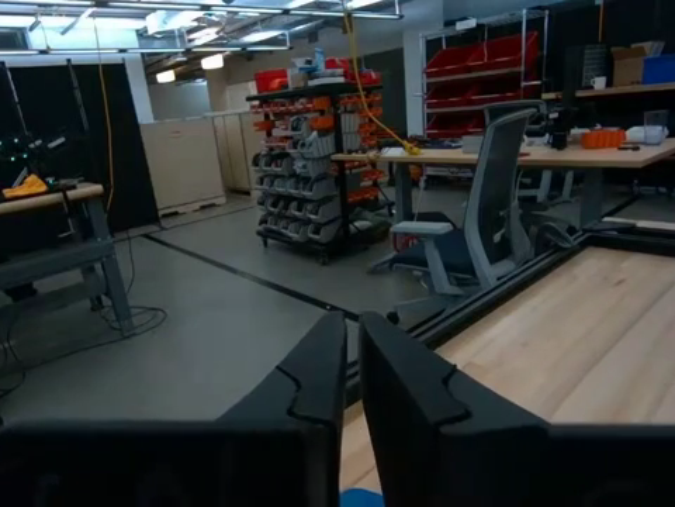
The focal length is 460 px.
<question>What distance separates the point at (59, 297) from the camera? In m, please.</question>
<answer>The depth is 2.56 metres.</answer>
<question>Now find how far the point at (134, 168) is from the point at (59, 297). In m, please.</question>
<answer>2.23 metres</answer>
<question>How far apart, point to point, are the point at (336, 272) and the point at (400, 403)? In m, please.</question>
<answer>It's about 2.92 metres.</answer>
<question>Is the gap between the camera and the point at (336, 272) smaller than 2 metres?</question>
<answer>No</answer>
<question>Where along the depth axis is the point at (155, 402), counting from the camera? In m, please.</question>
<answer>Its depth is about 1.85 metres.</answer>
<question>For this image, determine the depth of the point at (66, 116). In m, please.</question>
<answer>Roughly 3.84 metres from the viewpoint.</answer>
